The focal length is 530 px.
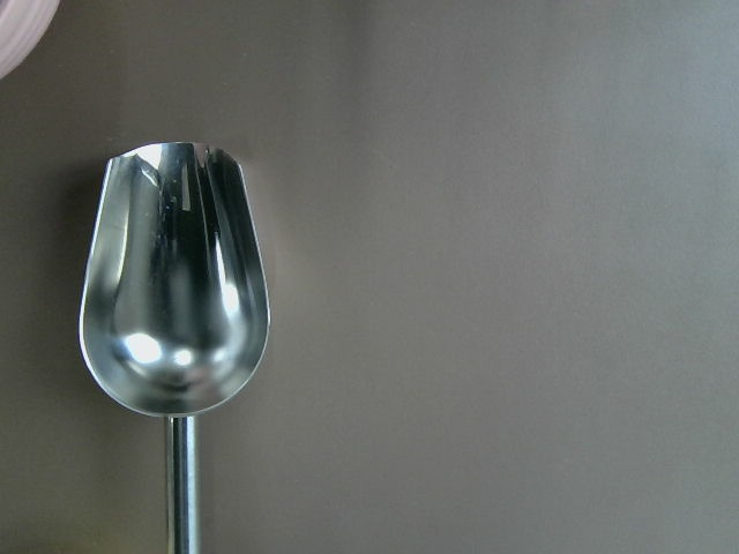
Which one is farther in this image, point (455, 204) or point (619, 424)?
point (619, 424)

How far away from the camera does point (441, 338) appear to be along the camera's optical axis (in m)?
0.342

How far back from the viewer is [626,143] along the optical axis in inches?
13.08

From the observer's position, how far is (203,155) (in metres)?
0.300

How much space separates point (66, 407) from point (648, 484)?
1.282 ft

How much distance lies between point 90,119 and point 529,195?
0.854ft

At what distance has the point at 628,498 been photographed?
1.235ft

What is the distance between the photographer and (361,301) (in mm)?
332

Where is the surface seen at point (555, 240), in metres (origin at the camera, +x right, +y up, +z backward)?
(0.117, 0.022, -0.338)

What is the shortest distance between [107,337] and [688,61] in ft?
1.235

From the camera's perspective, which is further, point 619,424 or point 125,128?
point 619,424

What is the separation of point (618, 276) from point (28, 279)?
36.2cm

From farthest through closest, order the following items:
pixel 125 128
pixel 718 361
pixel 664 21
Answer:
pixel 718 361 > pixel 664 21 > pixel 125 128

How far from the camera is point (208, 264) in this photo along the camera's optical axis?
0.296 m

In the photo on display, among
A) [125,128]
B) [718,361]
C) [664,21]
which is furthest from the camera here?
[718,361]

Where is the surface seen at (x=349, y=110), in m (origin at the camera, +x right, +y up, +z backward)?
(-0.013, 0.097, -0.312)

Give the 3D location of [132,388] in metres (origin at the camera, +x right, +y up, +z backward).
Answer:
(-0.127, -0.060, -0.283)

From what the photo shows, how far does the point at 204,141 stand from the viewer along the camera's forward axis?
1.007ft

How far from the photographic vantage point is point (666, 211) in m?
0.343

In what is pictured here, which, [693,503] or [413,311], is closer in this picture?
[413,311]

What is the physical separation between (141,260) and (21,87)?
0.117m

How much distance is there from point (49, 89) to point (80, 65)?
0.072 feet

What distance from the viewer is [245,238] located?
28.9cm
